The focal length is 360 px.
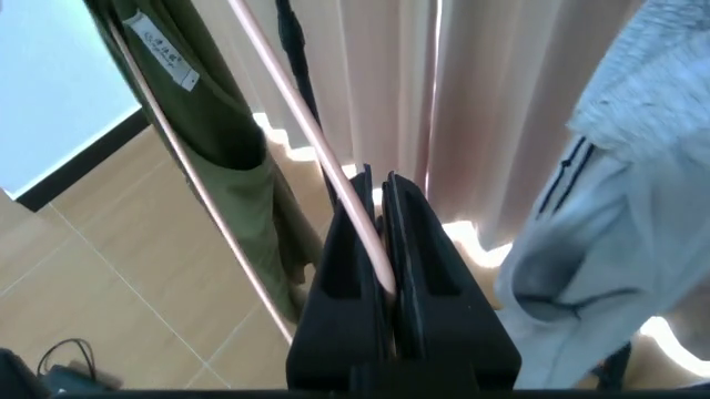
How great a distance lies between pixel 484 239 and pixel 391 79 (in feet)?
1.91

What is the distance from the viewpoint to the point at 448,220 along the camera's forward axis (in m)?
1.17

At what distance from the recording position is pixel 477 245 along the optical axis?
3.652ft

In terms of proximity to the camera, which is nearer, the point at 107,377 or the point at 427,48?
the point at 427,48

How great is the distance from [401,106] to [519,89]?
0.27 meters

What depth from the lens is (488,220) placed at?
1026 millimetres

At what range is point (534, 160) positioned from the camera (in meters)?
0.78

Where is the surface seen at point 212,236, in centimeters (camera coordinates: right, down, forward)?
(-51.3, 13.6, 131.2)

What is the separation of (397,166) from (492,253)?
391 millimetres

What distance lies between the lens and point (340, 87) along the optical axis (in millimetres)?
959

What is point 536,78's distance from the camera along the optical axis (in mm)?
629

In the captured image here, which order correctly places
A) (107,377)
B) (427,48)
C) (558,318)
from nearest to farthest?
(558,318), (427,48), (107,377)

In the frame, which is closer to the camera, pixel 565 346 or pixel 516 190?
pixel 565 346

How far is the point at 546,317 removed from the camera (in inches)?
10.31

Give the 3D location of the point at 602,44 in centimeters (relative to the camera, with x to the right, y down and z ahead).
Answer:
(38.2, -23.6, 54.0)

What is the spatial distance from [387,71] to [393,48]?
6.1cm

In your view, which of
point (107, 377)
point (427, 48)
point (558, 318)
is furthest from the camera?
point (107, 377)

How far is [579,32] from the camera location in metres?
0.54

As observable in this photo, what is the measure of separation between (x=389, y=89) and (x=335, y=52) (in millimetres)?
175

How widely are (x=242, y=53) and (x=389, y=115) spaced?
55.5 centimetres

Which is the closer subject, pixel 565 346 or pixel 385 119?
pixel 565 346

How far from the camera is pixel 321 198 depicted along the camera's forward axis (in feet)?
4.17

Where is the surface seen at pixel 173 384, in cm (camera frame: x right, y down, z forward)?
(-54.9, 56.7, 108.9)
